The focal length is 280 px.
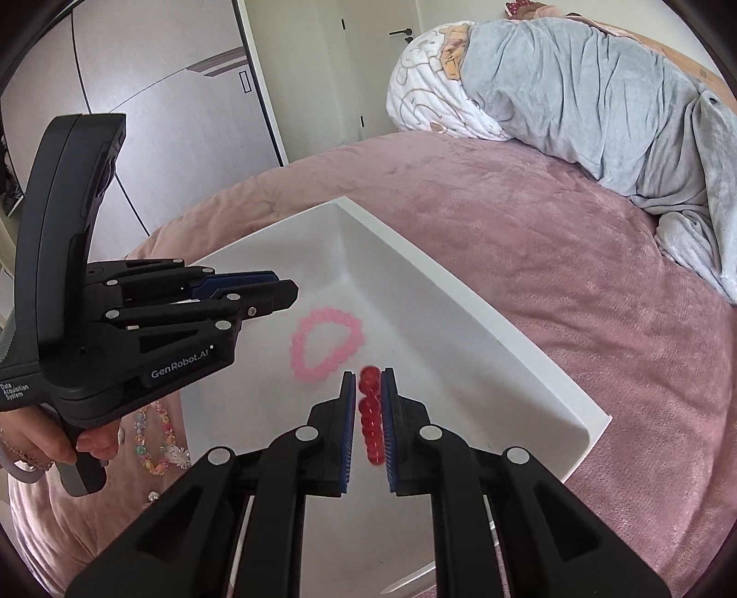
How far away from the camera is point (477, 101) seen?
0.511 m

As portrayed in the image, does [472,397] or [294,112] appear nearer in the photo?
[472,397]

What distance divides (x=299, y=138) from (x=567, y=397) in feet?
7.895

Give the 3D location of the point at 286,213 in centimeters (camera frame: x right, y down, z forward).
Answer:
(-13.3, -15.0, 43.0)

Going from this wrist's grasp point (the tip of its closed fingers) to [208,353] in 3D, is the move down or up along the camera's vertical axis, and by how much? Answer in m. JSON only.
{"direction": "up", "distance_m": 0.018}

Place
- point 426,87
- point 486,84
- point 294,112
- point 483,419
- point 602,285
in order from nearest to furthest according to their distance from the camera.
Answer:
point 483,419 < point 602,285 < point 486,84 < point 426,87 < point 294,112

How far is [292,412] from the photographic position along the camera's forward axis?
22.6 centimetres

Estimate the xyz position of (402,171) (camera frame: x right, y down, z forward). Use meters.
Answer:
(0.063, -0.249, 0.481)

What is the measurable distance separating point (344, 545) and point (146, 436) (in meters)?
0.230

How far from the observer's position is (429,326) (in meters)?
0.202

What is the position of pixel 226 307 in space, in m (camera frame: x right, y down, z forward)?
(-0.064, 0.001, 0.117)

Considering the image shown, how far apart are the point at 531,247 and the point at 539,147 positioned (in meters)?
0.418

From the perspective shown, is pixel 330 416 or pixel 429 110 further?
pixel 429 110

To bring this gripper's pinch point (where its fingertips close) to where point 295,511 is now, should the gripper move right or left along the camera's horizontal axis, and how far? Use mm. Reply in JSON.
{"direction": "left", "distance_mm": 17}

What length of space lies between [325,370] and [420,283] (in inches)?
4.82

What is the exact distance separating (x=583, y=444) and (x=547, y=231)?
1.128 feet

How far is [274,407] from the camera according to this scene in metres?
0.231

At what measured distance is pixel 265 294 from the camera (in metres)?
0.148

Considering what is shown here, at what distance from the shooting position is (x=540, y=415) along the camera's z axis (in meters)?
0.122

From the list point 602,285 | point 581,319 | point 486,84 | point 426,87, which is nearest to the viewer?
point 581,319

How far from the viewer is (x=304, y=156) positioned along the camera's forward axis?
2.086 meters

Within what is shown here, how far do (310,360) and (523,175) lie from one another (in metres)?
0.517

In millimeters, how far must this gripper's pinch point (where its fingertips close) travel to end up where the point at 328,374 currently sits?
126

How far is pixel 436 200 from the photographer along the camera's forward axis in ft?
1.345

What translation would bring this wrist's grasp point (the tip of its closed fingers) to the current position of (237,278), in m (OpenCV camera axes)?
(-0.082, -0.053, 0.031)

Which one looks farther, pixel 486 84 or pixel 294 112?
pixel 294 112

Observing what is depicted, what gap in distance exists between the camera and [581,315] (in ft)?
0.773
